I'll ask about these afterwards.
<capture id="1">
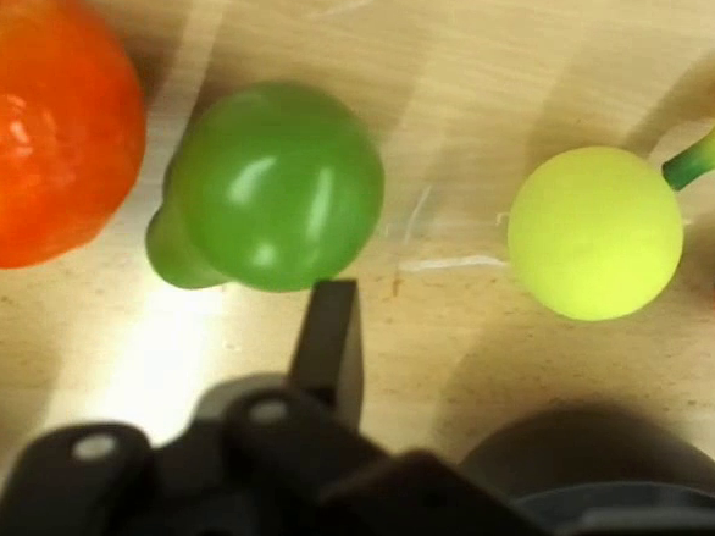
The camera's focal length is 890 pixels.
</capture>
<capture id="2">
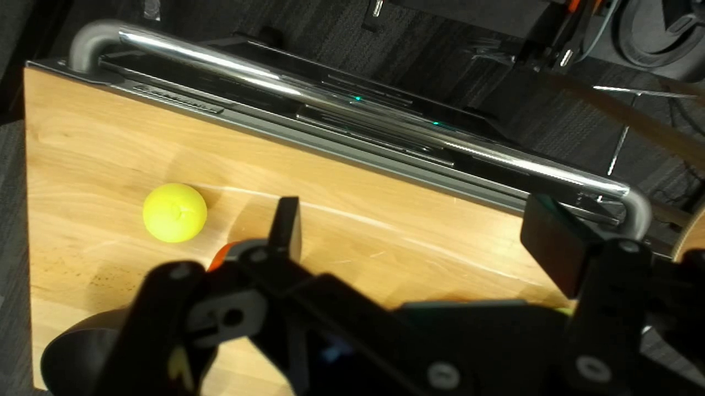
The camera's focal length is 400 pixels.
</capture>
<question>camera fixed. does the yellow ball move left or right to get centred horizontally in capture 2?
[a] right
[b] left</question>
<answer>[a] right</answer>
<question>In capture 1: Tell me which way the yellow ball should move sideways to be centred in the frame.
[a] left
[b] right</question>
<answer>[a] left</answer>
